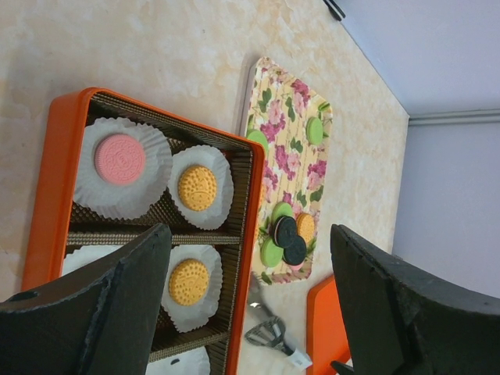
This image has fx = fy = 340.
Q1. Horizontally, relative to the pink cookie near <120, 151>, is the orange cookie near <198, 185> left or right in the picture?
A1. Right

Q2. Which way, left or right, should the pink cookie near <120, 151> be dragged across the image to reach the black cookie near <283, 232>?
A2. Right

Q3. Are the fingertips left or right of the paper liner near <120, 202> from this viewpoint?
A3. Right

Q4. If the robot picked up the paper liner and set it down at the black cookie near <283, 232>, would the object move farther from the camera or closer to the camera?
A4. Farther

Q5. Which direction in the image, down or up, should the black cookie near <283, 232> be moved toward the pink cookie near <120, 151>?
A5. Up

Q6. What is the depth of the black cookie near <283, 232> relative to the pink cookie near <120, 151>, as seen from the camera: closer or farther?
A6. Farther

